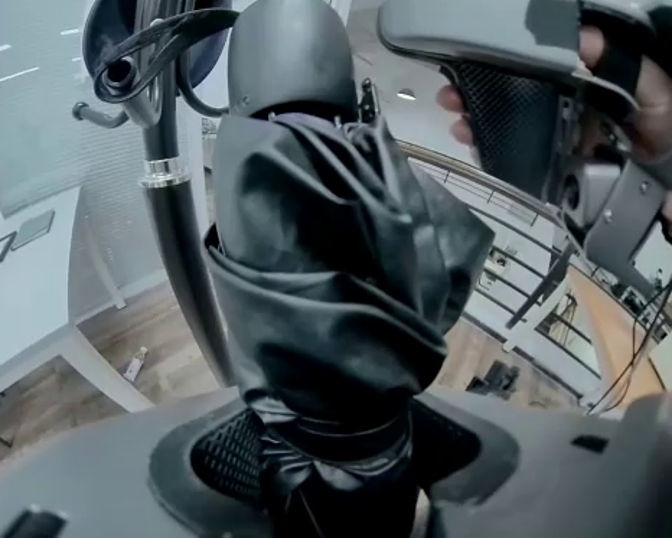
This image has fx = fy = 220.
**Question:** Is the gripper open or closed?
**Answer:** I can't tell, because no gripper jaws are clearly visible in the photo.

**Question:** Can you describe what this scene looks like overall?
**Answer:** This is a wide-angle indoor view, with grey equipment and a bunched-up black covering in the middle. A white table stands on a wood-look floor to the left, next to a dark upright pole. On the right, a hand is holding a grey device, with a railing and a wooden surface behind it.

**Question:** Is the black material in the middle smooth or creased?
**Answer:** It is creased, with loose folds bunched together.

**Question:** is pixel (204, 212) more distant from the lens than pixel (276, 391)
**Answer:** Yes.

